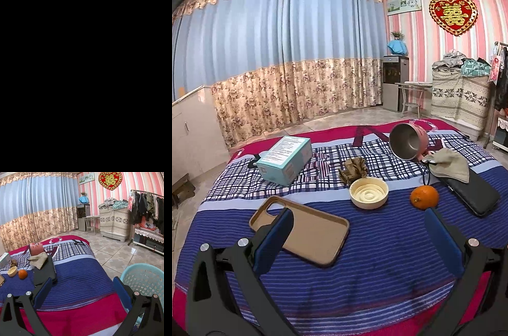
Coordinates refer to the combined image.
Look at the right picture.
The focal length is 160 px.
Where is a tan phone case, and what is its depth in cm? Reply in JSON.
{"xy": [303, 230], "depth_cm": 19.7}
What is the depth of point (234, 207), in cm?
21.6
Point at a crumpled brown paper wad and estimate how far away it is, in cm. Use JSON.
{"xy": [353, 169], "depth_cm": 27.9}
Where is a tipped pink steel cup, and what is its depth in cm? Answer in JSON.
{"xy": [407, 142], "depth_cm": 32.3}
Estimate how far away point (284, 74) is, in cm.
175.7
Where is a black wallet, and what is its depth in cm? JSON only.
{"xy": [474, 194], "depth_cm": 21.2}
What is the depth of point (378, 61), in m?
2.470
